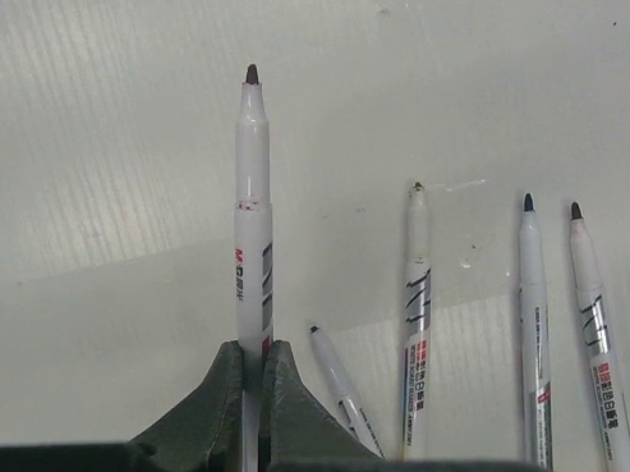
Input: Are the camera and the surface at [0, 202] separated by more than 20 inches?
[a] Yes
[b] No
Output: b
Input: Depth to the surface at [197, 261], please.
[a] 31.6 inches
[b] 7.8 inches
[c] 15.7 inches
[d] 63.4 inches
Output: b
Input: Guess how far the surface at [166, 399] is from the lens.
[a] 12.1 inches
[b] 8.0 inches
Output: b
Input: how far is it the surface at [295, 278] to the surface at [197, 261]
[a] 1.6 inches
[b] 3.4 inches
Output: a
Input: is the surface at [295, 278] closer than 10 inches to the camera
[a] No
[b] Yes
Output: b
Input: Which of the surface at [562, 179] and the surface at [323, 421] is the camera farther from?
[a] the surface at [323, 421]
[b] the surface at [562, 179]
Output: b
